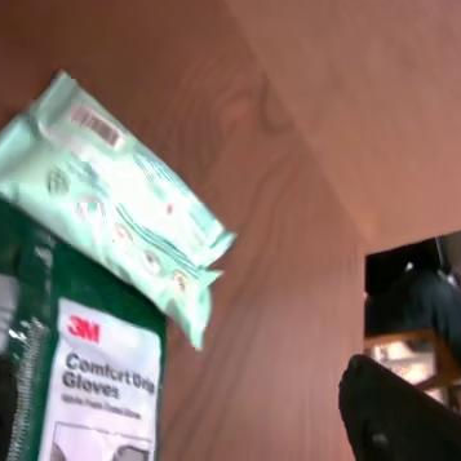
- How far must the end effector move forward until its tips are level with the pale green wipes packet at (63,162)? No need to be exact. Answer in a sentence.
- Along the gripper's pointing direction, the pale green wipes packet lies ahead of the fingertips by 114 mm.
- Up or down in the image to point at the pale green wipes packet? Answer in a sentence.
- In the wrist camera frame, the gripper points at the pale green wipes packet by going up.
- In which lateral direction, left or right, does the pale green wipes packet sit relative to the gripper? Answer in a sentence.
- To center on the pale green wipes packet, the arm must translate left.
